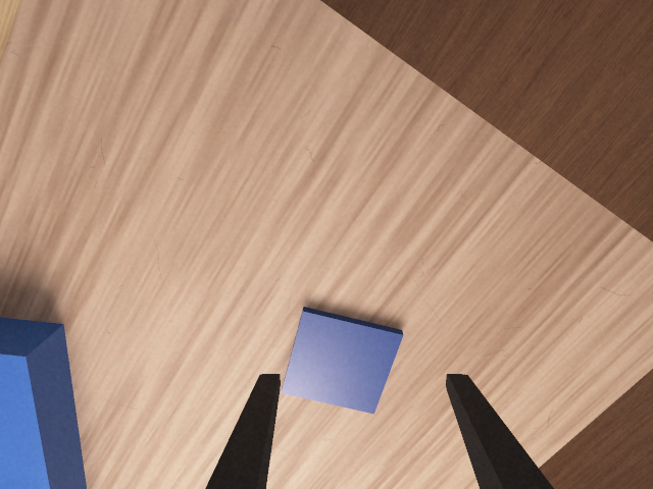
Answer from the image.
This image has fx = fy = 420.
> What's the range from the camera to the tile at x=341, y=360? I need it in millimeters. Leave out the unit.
208
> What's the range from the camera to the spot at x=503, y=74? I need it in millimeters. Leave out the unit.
1027
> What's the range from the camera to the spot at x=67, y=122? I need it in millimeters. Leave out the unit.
176
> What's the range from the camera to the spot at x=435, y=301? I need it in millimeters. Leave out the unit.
200
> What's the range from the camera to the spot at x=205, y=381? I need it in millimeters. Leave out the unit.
221
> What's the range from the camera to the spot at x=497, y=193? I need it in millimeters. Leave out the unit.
180
